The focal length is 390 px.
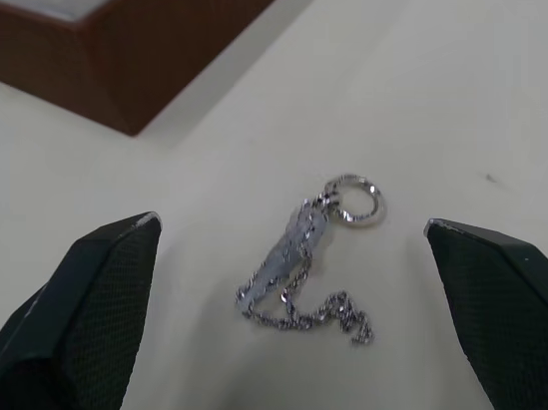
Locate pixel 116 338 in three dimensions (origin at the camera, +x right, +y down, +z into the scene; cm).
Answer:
(-2.9, 2.5, 7.1)

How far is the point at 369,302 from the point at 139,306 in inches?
2.53

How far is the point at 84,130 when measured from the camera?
0.568 feet

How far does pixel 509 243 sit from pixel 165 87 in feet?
0.475

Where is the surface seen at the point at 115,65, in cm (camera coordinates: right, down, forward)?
(-5.9, -5.2, 14.3)

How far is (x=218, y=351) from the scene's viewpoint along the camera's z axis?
11.0 cm

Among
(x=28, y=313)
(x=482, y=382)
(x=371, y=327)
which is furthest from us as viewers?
(x=371, y=327)

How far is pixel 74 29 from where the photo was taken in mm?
129

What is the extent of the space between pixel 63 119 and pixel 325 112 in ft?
0.399

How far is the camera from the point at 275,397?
0.102 meters

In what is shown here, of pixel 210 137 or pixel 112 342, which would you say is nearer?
pixel 112 342

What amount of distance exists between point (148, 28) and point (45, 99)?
0.076 meters

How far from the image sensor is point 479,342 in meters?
0.080

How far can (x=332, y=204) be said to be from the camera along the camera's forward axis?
13.4 centimetres

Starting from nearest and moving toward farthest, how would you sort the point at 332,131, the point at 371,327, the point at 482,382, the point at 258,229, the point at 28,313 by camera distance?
the point at 28,313 → the point at 482,382 → the point at 371,327 → the point at 258,229 → the point at 332,131

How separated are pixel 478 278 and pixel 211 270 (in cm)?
7.6

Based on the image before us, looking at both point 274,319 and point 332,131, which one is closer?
point 274,319

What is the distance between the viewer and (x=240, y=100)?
6.90 inches

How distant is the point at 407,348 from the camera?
10.5 cm

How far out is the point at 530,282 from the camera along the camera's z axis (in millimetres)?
67

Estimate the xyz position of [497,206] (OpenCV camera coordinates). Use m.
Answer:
(0.074, 0.001, 0.129)

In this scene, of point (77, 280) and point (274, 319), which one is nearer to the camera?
point (77, 280)

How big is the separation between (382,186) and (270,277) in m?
0.052
